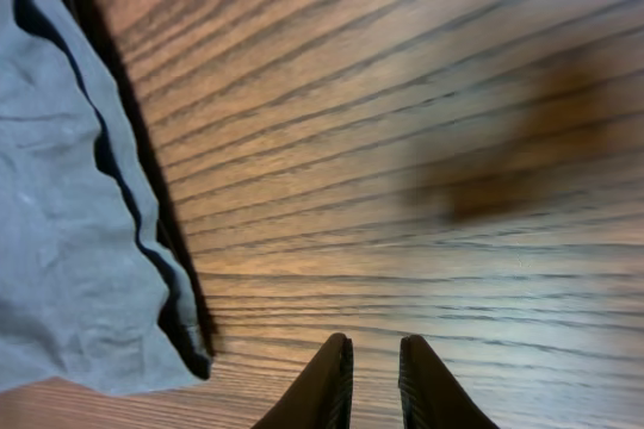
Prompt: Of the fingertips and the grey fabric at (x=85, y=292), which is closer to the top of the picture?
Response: the grey fabric at (x=85, y=292)

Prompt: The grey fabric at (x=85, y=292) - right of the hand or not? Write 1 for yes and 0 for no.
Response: 0

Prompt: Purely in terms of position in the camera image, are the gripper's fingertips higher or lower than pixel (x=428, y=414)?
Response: higher

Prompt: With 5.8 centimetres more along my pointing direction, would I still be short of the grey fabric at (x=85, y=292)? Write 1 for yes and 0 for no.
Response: 1

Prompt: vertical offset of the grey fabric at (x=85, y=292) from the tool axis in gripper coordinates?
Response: 4.5 centimetres down

